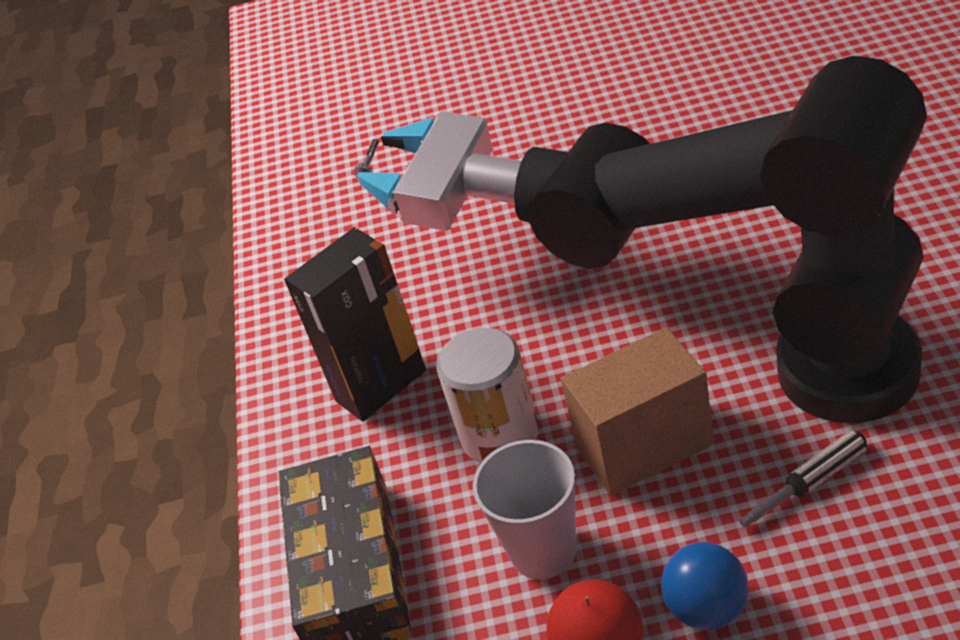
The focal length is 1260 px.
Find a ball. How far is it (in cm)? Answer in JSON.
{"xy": [705, 586], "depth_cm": 94.2}
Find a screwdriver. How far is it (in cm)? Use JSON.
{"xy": [812, 473], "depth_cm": 104.5}
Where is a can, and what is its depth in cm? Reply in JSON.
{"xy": [487, 391], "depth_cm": 107.0}
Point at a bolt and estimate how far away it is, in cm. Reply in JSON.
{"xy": [367, 159], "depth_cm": 127.0}
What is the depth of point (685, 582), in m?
0.949
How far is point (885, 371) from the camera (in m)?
1.086
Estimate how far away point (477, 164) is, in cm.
121.4
